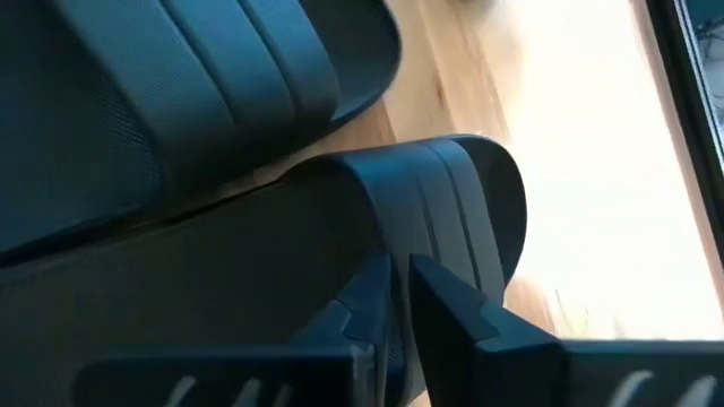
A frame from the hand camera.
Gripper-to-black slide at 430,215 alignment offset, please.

0.9 cm right and 1.0 cm up should do it.

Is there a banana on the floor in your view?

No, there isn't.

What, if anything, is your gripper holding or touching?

I can't see it holding anything, though its jaws are over one of the dark sandals and I can't tell whether they touch it.

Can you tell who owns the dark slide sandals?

No, I can't tell.

